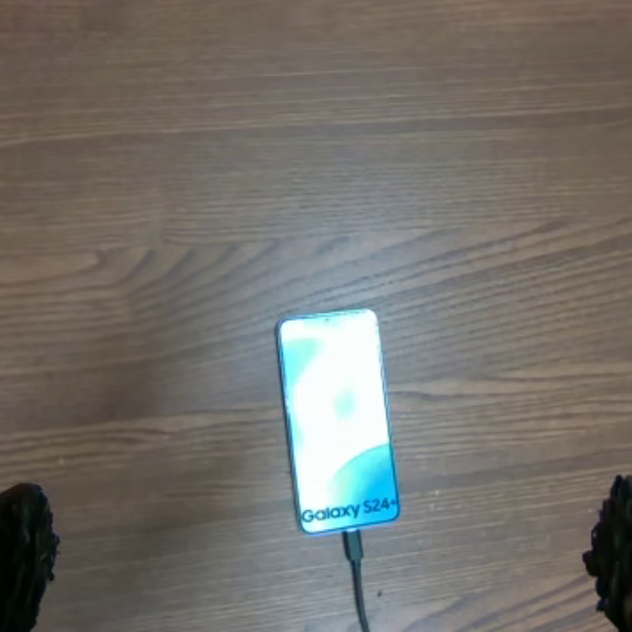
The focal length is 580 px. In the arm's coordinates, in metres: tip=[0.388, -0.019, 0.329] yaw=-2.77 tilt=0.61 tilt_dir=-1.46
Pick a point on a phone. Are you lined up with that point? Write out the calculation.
Phone: at (335, 395)
Spot straight below the gripper: (252, 420)
Offset right in the picture ≈ 0.060 m
Offset up in the picture ≈ 0.019 m
Picture right, in the arm's axes = (cos(yaw), sin(yaw)) = (cos(-2.77), sin(-2.77)) = (-0.932, -0.363)
Picture up, in the arm's axes = (-sin(yaw), cos(yaw)) = (0.363, -0.932)
Move = offset right * picture right + offset up * picture up = 0.060 * (-0.932, -0.363) + 0.019 * (0.363, -0.932) = (-0.049, -0.039) m
New position = tip + move = (0.388, -0.019) + (-0.049, -0.039) = (0.339, -0.058) m
Length of the move = sqrt((-0.049)^2 + (-0.039)^2) = 0.063 m
Lined up (within 0.02 m)? 0.063 >= 0.02, so no
